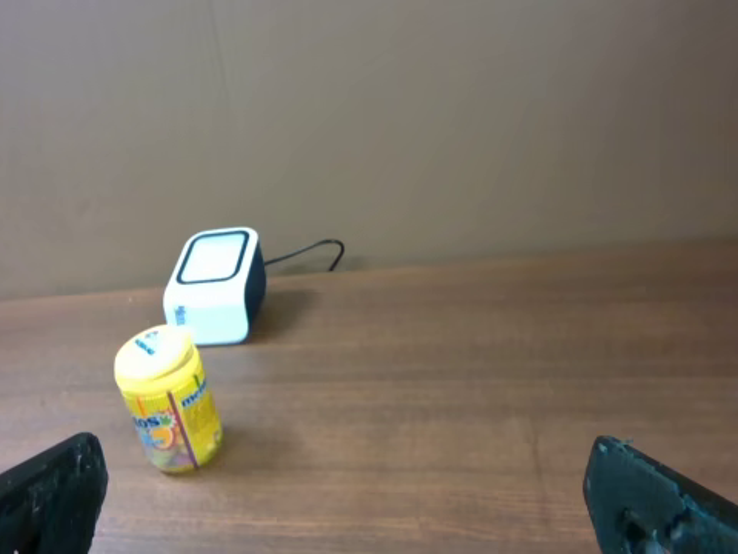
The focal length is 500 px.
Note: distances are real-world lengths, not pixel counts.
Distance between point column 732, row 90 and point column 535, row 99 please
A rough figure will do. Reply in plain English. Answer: Estimated: 19 centimetres.
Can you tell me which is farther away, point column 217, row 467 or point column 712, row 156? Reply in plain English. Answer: Point column 712, row 156 is deeper.
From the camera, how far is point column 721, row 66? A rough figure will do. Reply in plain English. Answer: Estimated at 52 centimetres.
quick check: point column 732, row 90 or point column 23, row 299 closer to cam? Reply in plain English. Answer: Pretty sure it's point column 732, row 90.
